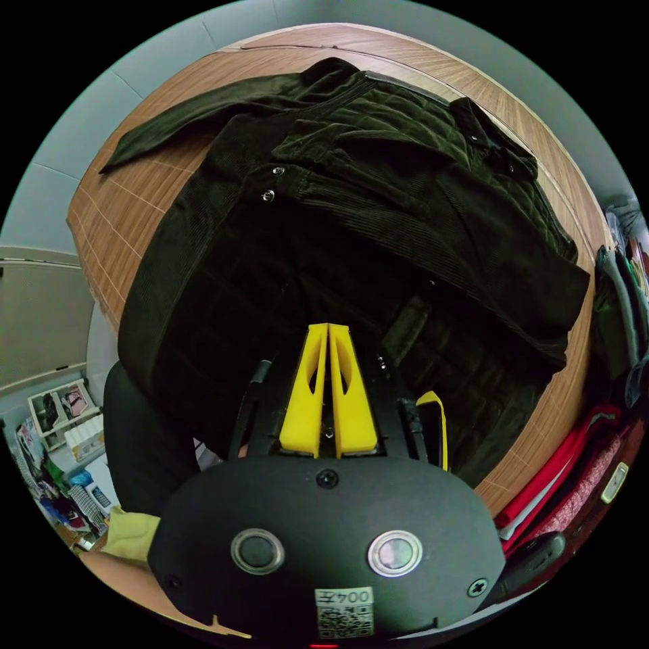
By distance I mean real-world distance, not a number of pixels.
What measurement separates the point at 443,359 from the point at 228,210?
28.8 centimetres

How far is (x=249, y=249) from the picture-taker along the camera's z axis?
0.174m

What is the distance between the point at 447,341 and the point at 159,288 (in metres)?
0.341

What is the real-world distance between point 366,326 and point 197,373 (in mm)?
194

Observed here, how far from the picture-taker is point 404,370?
18.3cm

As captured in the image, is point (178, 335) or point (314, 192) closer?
point (314, 192)

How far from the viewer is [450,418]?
7.41 inches

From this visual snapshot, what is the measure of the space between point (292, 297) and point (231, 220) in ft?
0.367

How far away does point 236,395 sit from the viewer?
0.620 ft

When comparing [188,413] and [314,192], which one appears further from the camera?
[188,413]

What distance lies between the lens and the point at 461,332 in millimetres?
181

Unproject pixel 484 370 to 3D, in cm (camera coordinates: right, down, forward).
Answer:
(19.7, 5.0, 18.4)

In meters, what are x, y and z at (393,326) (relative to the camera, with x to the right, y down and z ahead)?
(0.066, -0.004, 0.180)

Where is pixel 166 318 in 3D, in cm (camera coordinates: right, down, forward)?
(-18.9, -1.4, 17.9)

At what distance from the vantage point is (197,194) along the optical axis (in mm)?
166

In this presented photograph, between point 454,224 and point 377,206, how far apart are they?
94 millimetres

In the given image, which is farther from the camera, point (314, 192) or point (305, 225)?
point (305, 225)

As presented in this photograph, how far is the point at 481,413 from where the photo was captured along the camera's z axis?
0.617 ft

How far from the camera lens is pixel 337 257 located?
176 millimetres

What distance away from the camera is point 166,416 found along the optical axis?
0.636 feet

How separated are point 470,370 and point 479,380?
0.082 feet
